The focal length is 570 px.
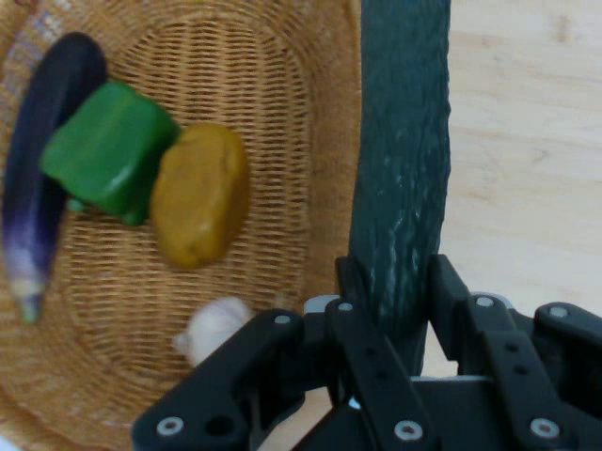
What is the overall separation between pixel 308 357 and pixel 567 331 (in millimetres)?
64

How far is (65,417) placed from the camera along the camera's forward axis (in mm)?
334

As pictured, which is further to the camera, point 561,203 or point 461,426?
point 561,203

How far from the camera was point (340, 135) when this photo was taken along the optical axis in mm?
364

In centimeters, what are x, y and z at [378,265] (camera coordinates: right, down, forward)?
(2.5, 1.3, 18.2)

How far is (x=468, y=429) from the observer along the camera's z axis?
0.337 ft

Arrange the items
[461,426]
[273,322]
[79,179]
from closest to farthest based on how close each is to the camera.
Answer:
1. [461,426]
2. [273,322]
3. [79,179]

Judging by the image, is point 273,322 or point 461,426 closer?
point 461,426

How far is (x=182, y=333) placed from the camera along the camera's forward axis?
36.8 cm

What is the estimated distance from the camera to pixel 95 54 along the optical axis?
393 mm

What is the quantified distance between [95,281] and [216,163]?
0.412 feet

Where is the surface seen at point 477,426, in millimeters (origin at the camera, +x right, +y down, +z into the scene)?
(32, 37, 104)

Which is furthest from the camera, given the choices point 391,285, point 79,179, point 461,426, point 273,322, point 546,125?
point 546,125

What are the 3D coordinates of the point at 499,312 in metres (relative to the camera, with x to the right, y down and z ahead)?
(0.050, 0.022, 0.143)

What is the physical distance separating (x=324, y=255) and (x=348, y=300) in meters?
0.215

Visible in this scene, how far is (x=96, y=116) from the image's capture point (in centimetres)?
34.6

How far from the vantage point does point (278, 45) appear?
16.01 inches

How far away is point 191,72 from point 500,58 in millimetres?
220

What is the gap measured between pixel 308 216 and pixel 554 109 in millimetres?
181

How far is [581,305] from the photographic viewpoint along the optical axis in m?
0.347

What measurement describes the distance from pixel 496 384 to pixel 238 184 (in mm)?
251

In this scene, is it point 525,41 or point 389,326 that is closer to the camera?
point 389,326

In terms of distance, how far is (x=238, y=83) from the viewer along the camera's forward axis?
1.333ft
